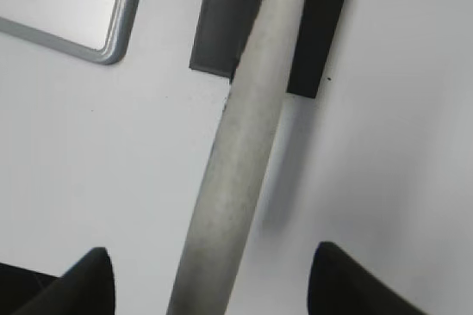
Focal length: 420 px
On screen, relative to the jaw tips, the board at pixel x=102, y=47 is higher.
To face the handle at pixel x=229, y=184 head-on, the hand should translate 0.005 meters right and 0.025 meters up.
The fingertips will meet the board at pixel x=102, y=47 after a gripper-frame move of 0.062 meters left, 0.046 meters up and 0.167 meters forward.
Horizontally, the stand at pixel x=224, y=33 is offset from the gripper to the right.
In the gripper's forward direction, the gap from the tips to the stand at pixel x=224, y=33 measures 0.164 meters.
